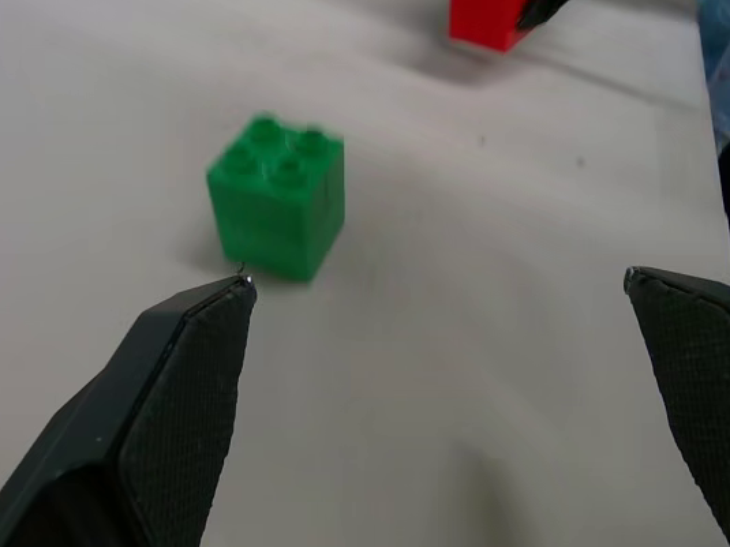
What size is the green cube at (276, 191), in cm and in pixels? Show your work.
Physical size ≈ 4.9 cm
Endpoints: (250, 266), (300, 127)
Size in the image = √((300 - 250)² + (266 - 127)²) = 148 px
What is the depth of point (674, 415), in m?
0.086
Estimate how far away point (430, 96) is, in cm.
27.6
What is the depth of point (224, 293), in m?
0.089
